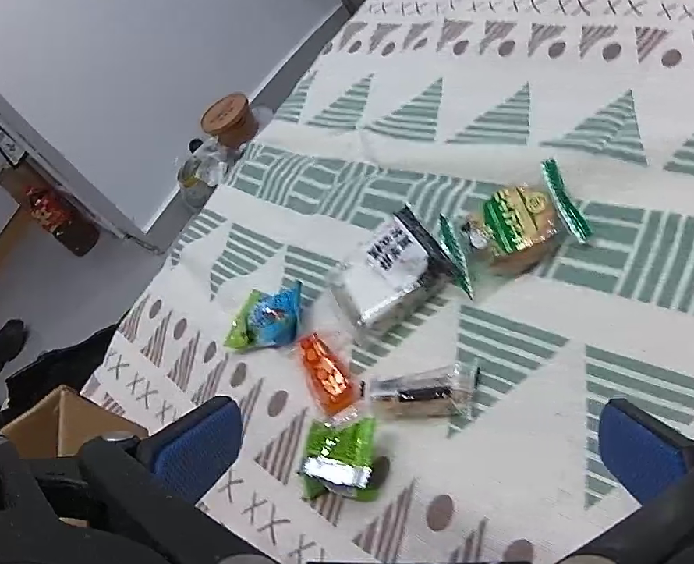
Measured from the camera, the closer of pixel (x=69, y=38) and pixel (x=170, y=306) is pixel (x=170, y=306).
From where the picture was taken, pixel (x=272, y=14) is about 59 inches away.
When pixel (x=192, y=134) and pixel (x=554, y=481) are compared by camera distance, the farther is pixel (x=192, y=134).
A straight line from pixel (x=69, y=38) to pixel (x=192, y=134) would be 17 inches long.
